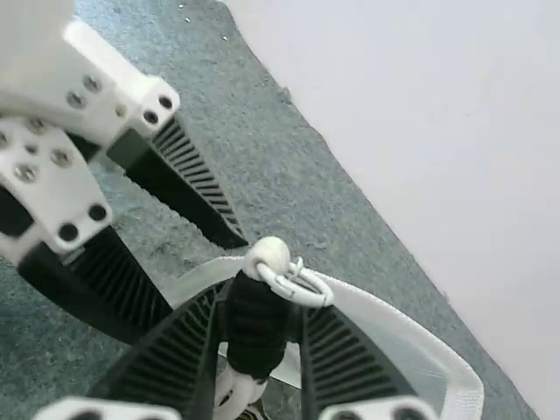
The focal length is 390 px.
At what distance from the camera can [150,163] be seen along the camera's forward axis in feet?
0.490

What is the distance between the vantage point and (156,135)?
0.489 ft

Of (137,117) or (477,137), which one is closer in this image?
(137,117)

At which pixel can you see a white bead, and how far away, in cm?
[268, 255], 11.7 cm

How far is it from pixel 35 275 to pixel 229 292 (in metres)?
0.057

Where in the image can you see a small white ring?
(302, 284)

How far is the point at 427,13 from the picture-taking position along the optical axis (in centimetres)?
49.9

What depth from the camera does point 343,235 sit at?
0.505 meters

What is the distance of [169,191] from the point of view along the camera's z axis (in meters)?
0.159

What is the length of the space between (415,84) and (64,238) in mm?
499

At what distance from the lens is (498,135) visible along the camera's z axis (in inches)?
18.29

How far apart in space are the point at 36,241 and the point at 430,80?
502mm

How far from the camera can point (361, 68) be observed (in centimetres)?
56.8

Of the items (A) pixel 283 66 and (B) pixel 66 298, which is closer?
(B) pixel 66 298

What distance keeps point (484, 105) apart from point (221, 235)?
16.58 inches

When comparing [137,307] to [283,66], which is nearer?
[137,307]

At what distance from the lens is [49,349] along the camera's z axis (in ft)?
0.851

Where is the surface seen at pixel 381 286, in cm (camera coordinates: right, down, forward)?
(11.4, 9.2, 47.9)

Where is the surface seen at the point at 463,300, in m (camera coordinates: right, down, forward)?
(0.229, 0.118, 0.518)
